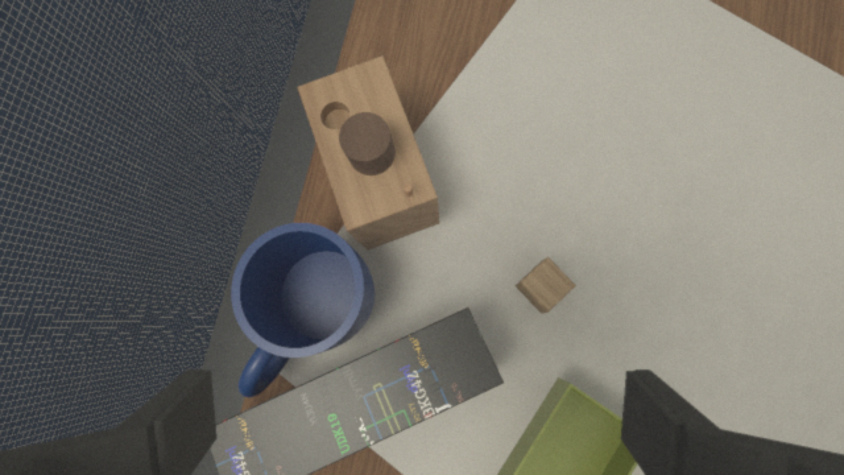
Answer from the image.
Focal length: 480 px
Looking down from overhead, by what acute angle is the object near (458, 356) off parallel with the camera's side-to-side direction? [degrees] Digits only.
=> 25
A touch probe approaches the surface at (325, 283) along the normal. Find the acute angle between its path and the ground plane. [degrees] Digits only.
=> 90
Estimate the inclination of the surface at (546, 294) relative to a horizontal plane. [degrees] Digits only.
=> 0
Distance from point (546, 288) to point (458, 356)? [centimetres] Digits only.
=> 7.4
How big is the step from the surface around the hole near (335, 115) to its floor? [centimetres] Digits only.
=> 1.0
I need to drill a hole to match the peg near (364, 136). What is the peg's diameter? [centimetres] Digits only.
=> 2.6
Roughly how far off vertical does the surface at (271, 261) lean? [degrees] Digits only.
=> 2
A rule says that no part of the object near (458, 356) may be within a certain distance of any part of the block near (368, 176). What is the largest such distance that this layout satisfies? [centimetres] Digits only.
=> 5.9
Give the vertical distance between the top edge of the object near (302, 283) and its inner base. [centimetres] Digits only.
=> 5.8
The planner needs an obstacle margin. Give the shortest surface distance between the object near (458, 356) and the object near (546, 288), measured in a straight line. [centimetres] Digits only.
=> 3.6
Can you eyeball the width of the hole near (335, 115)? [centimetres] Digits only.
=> 1.6
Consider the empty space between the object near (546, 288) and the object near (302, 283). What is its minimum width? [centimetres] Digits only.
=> 8.9
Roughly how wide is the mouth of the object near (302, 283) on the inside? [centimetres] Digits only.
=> 6.2
